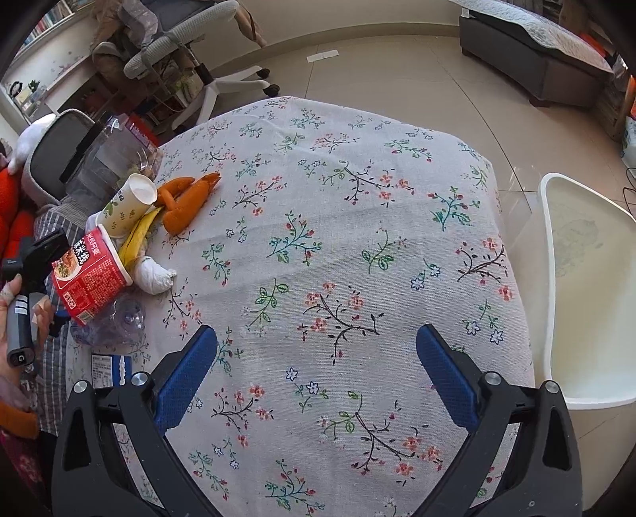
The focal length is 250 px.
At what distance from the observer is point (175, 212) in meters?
0.23

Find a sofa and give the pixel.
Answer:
(536, 52)

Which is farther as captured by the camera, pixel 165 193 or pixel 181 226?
pixel 165 193

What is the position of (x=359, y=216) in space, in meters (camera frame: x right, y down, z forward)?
(0.031, -0.034, 0.184)

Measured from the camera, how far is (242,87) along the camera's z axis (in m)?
0.81

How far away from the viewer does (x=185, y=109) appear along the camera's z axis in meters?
0.88

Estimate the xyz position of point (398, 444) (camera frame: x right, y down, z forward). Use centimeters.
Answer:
(4.8, 11.1, 11.1)

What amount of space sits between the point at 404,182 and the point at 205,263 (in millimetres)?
193

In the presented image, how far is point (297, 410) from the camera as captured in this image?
0.14m

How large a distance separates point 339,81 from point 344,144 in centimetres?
78.0

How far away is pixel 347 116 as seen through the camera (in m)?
0.28

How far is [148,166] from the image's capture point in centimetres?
32.5

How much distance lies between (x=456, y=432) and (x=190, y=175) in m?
0.39

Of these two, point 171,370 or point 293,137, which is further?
point 293,137

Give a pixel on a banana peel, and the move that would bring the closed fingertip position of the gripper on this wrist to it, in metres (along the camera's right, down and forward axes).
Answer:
(139,234), offset (-0.205, -0.066, 0.095)

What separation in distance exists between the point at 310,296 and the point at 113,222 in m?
0.27

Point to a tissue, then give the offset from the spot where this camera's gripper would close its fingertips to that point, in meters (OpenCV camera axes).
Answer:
(152,274), offset (-0.170, -0.022, 0.079)

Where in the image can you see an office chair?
(190, 52)

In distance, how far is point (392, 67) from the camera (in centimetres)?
74.6

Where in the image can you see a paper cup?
[127,203]

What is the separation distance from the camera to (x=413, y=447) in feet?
0.35

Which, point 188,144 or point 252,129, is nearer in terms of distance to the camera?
point 252,129

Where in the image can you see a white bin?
[584, 286]
